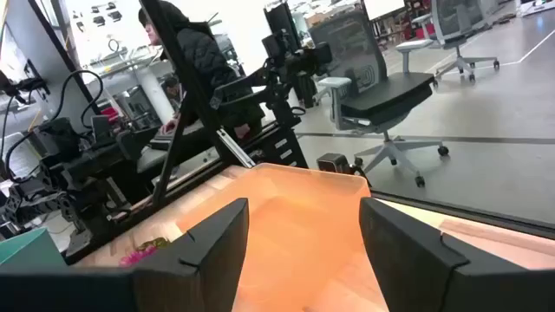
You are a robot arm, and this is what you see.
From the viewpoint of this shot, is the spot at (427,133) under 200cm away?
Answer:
no
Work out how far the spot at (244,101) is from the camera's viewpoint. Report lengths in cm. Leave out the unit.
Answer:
89.4
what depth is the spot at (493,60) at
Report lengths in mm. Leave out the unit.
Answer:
3208
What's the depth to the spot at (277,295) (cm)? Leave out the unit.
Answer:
30.7
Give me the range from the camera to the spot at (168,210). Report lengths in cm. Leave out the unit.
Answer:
70.7
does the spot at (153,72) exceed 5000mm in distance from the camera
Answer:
no
